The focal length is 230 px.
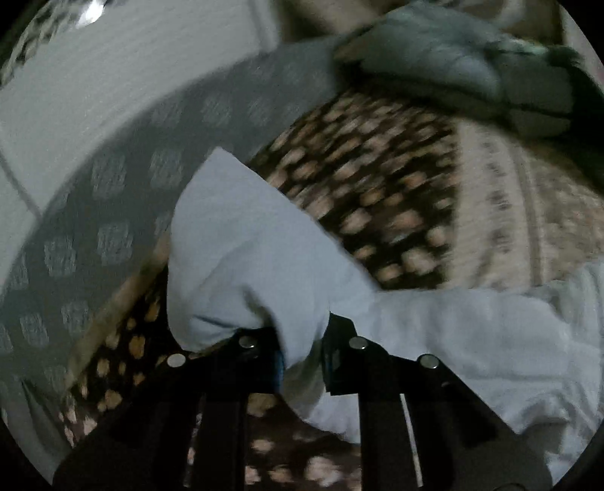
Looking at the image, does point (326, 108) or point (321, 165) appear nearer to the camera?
point (321, 165)

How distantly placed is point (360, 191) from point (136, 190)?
425mm

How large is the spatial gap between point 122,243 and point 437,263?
53.9 centimetres

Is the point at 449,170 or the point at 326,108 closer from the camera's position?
the point at 449,170

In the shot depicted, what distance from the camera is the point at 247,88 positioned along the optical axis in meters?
0.485

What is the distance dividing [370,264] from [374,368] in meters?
0.250

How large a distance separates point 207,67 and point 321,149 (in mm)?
536

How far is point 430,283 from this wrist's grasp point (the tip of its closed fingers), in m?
0.218

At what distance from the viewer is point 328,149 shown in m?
0.480

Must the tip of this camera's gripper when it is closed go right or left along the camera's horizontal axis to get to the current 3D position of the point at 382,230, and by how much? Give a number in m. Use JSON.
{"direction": "right", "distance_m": 0.121}

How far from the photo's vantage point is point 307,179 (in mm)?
431

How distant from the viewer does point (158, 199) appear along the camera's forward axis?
1.304ft

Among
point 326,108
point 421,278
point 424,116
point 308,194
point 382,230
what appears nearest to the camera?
point 421,278

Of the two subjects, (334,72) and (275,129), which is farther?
(334,72)

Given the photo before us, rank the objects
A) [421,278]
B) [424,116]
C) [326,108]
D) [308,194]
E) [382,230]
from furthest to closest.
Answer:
[326,108]
[424,116]
[308,194]
[382,230]
[421,278]

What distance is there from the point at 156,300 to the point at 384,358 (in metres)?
0.383

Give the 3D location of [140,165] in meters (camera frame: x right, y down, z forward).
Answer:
(-0.316, -0.154, 0.358)

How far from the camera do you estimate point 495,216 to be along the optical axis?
0.291 meters

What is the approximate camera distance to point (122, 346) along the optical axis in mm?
285

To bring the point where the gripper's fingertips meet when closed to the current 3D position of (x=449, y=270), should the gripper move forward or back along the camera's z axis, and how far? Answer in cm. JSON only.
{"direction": "forward", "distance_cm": 14.0}

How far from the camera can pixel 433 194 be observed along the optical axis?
34.9cm

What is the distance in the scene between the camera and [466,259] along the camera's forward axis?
0.270m

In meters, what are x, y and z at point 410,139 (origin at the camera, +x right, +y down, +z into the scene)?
(0.251, -0.241, 0.454)

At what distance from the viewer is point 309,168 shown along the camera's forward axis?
1.481 feet

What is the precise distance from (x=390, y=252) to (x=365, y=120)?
0.412m

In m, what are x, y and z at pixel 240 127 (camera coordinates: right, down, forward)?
(-0.148, -0.280, 0.496)

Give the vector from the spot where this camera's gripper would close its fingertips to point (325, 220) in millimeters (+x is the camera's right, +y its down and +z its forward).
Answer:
(38, -72, 235)
